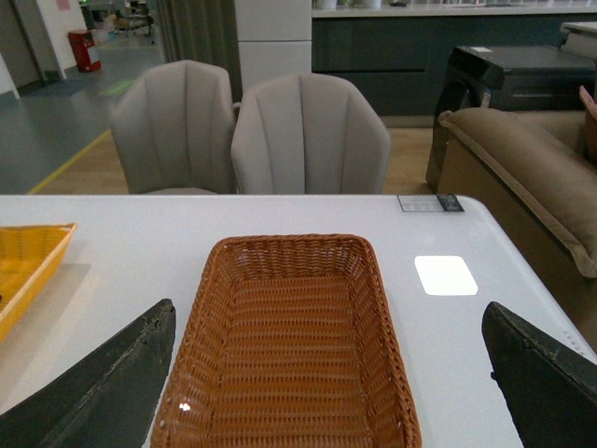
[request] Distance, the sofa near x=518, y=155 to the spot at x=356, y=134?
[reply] 53.1cm
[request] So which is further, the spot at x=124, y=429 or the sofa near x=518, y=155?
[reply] the sofa near x=518, y=155
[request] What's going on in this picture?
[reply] A robot's or hand-held gripper's two dark, ridged fingers hover over a white table holding an empty brown basket, with padded chairs and a room behind it.
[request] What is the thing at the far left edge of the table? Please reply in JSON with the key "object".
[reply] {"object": "a yellow-orange container, partly out of view"}
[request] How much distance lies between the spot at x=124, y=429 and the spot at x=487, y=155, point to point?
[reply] 140.7cm
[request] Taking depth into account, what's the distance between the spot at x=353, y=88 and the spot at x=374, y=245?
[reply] 57.2cm
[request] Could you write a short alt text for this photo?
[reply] An empty brown woven-look basket on a white table, seen between two dark gripper fingers.
